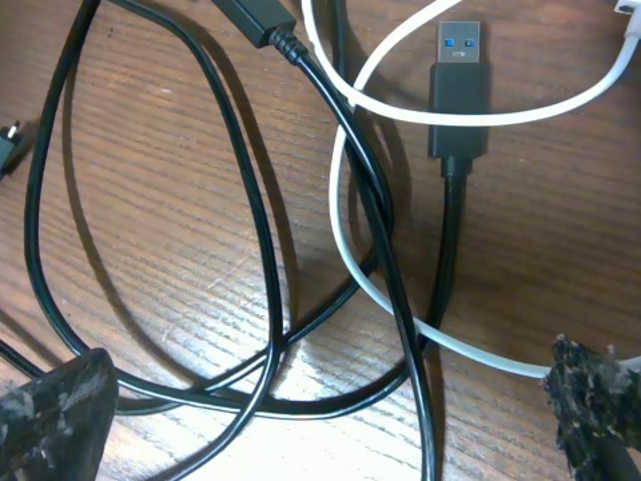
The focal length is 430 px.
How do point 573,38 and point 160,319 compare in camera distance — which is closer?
point 573,38

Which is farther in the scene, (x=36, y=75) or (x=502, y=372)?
(x=36, y=75)

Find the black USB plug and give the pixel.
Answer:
[460,87]

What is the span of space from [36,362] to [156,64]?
128 millimetres

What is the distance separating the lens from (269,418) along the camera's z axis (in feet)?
0.474

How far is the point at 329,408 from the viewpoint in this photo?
0.139 meters

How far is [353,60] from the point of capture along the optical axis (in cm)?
14.3

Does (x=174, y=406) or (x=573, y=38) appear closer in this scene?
(x=573, y=38)

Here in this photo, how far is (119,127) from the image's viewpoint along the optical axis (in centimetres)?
16.9

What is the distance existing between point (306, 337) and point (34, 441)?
84 mm

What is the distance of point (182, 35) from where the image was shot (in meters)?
0.160

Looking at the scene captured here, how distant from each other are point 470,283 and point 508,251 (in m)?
0.014

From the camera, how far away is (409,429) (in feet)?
0.433

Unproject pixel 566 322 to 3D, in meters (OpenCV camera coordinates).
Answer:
(0.070, 0.023, 0.121)

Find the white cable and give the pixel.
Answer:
(339, 231)

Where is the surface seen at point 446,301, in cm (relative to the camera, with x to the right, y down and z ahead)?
(3.8, 1.8, 13.0)

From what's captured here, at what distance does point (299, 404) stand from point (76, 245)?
4.24 inches

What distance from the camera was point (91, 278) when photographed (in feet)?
0.554

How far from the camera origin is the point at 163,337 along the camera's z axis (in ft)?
0.519
